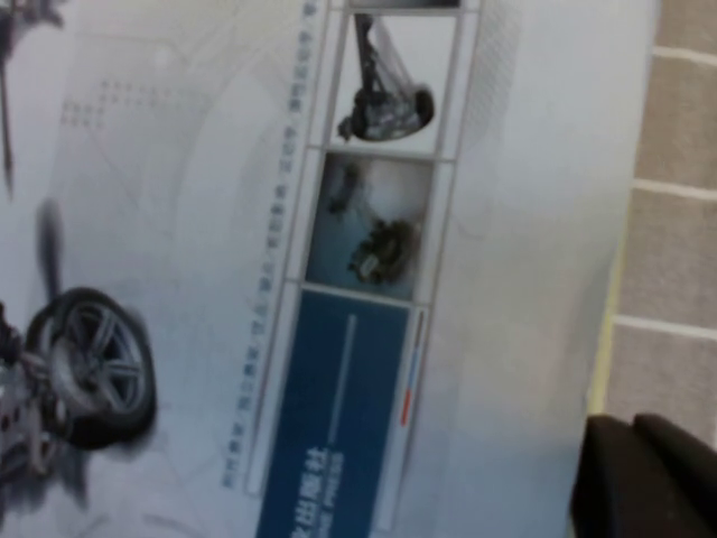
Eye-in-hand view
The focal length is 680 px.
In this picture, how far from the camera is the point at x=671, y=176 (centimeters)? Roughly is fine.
Approximately 21 cm.
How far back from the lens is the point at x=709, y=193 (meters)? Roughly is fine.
Approximately 0.21 m.
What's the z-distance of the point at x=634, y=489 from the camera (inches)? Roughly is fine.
Approximately 4 in.
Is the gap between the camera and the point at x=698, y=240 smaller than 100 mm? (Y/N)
N.
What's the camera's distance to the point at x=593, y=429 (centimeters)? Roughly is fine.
Approximately 11 cm.
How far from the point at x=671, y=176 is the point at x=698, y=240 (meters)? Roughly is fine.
Approximately 0.02 m.
